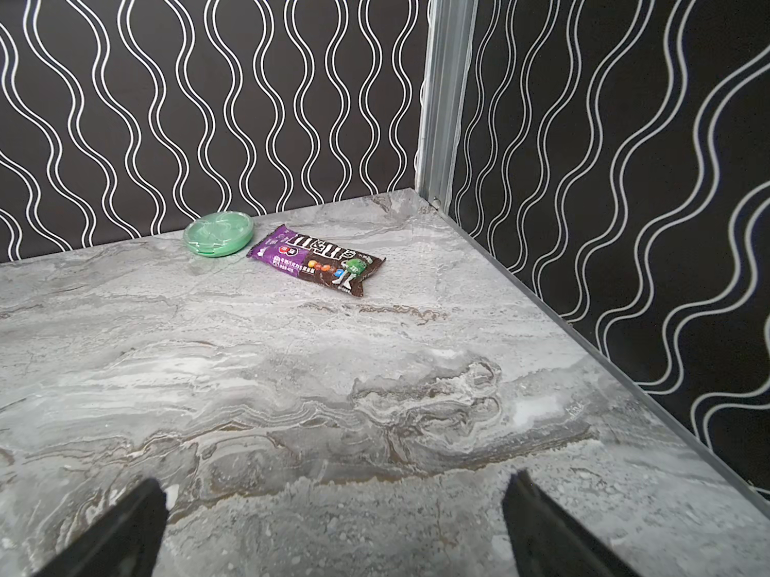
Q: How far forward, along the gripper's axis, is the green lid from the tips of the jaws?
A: 29.5 centimetres
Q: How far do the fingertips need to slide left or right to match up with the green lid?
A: 11.6 centimetres left
